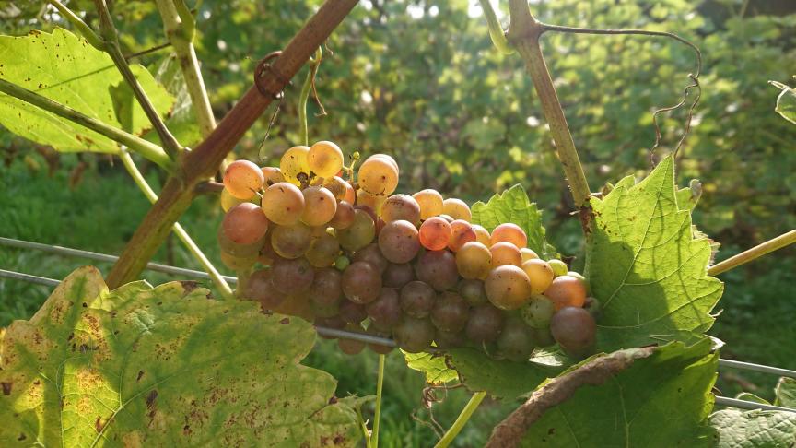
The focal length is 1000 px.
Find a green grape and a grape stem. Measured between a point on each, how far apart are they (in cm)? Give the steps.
Green grape: pixel (245, 224), depth ≈ 34.4 cm
Grape stem: pixel (176, 227), depth ≈ 41.9 cm
Difference in the image plane ≈ 4.0 cm
Depth difference = 41.9 - 34.4 = 7.5 cm
Total distance = √(difference in the image plane² + depth difference²) = √(4.0² + 7.5²) = 8.5 cm
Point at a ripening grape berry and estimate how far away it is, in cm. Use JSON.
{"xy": [574, 330], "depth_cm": 34.1}
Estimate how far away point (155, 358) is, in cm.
34.1
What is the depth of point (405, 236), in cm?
35.0
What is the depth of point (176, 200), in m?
0.376
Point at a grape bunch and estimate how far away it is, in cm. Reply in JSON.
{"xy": [394, 260], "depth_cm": 35.4}
